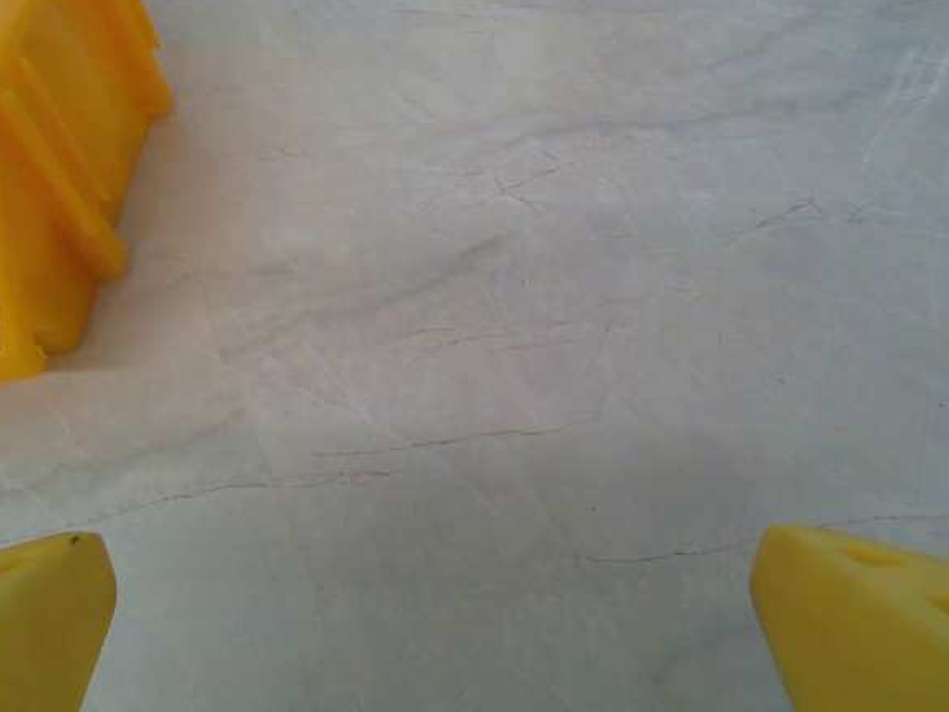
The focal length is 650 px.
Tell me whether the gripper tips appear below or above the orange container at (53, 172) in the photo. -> below
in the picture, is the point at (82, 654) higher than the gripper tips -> no
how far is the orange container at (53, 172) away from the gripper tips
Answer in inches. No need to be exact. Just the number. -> 6
